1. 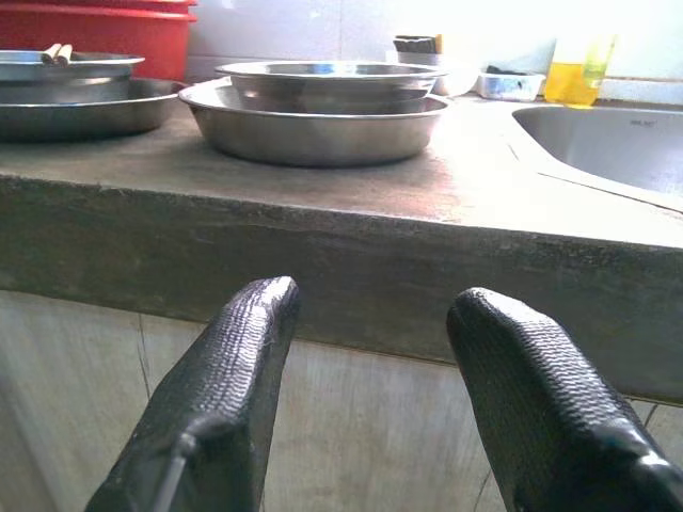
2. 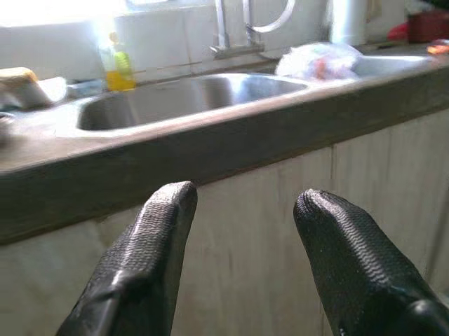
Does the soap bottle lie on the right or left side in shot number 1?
right
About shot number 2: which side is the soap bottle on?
left
